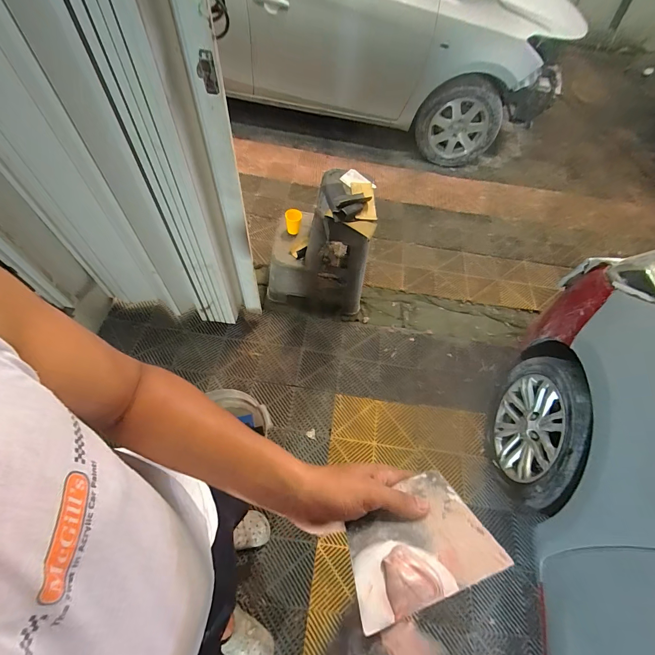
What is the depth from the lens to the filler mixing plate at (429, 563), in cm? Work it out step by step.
Edge pixels: (363, 634), (512, 560)
Physical size parallel to the image plane ≈ 15.9 cm
Apparent size = sqrt((512 - 363)^2 + (634 - 560)^2) = 166 px
Focal length ≈ 320 px
Depth = focal length * physical size / apparent size = 320 * 15.9 / 166 = 30.7 cm
